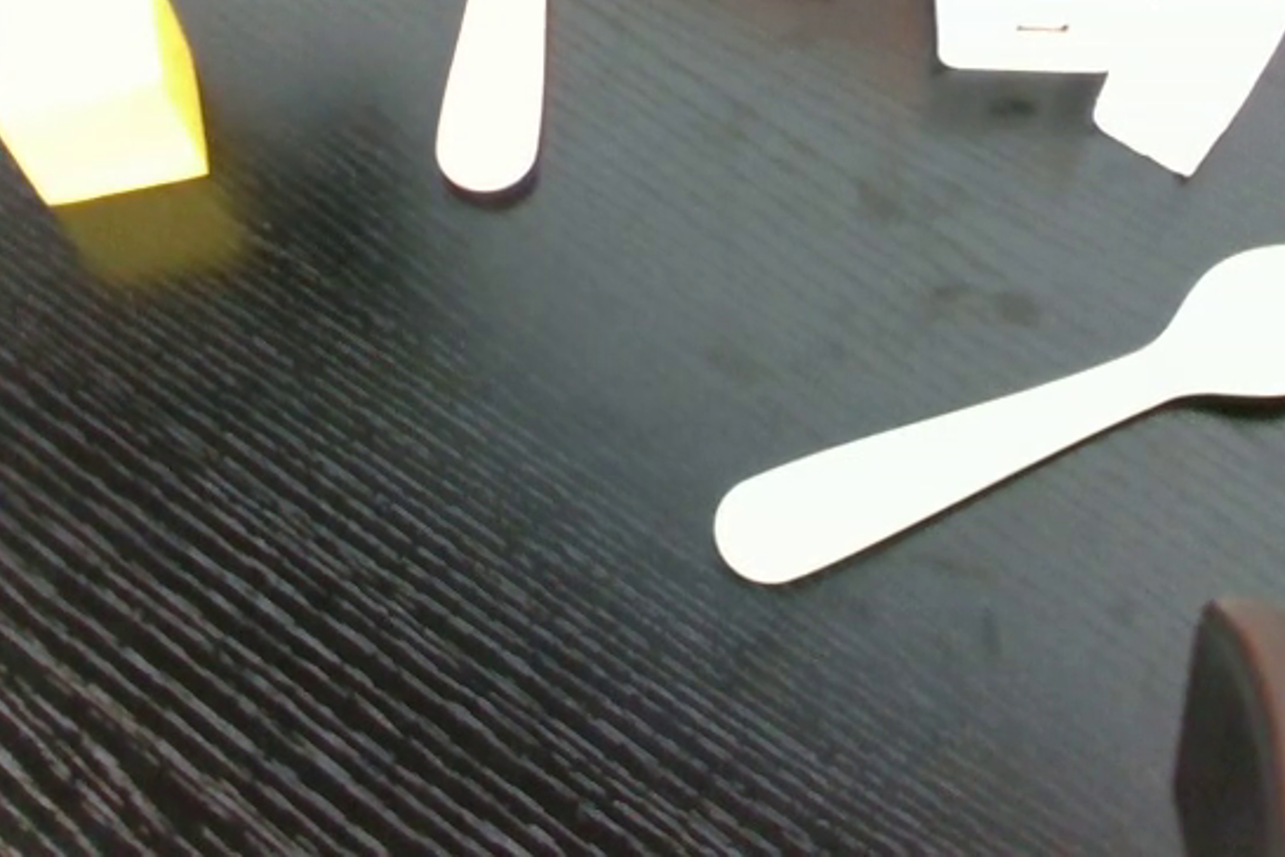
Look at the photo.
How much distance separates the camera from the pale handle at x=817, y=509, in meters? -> around 0.293 m
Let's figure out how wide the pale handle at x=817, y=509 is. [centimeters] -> around 1.9 cm
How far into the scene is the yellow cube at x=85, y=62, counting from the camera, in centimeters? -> around 29.9 cm
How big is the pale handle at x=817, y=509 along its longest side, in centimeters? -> around 10.5 cm
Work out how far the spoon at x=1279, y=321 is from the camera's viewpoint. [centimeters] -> around 31.8 cm
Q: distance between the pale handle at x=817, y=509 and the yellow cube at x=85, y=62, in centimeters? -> around 17.8 cm
